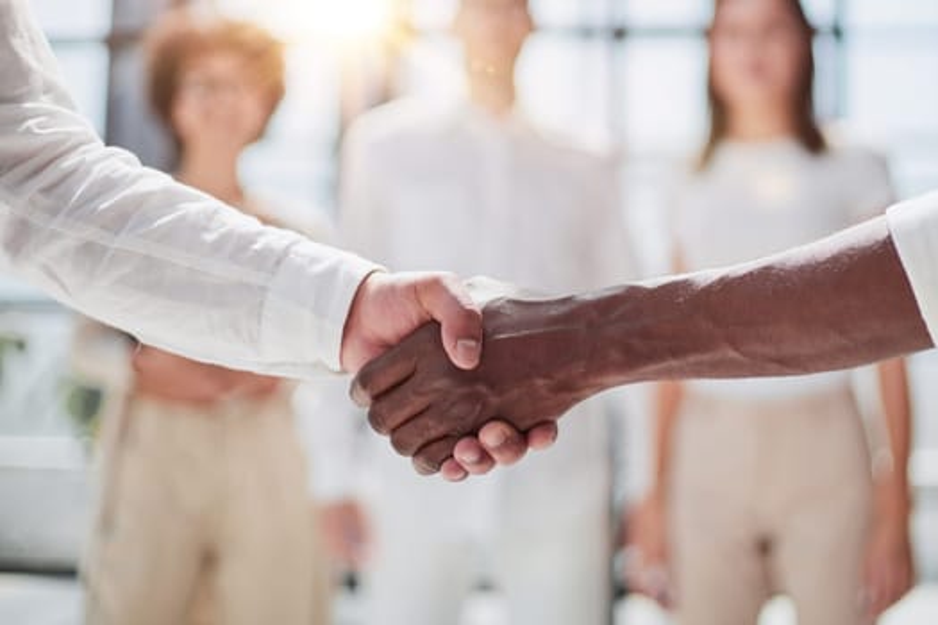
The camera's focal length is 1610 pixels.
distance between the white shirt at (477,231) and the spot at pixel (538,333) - 62 cm.
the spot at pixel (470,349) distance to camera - 196 cm.
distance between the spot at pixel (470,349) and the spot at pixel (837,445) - 77 cm.
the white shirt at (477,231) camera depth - 259 cm.
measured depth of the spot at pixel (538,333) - 200 cm.
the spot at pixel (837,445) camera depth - 246 cm.
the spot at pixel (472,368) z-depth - 201 cm.
